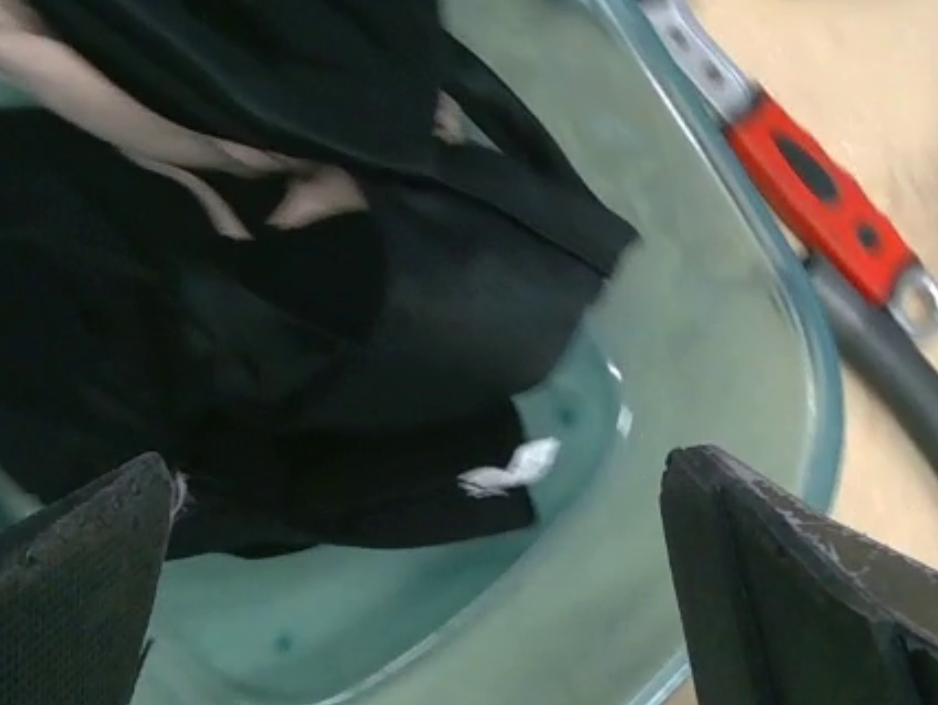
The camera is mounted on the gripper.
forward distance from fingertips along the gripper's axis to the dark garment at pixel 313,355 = 7 cm
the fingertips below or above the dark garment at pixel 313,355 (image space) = below
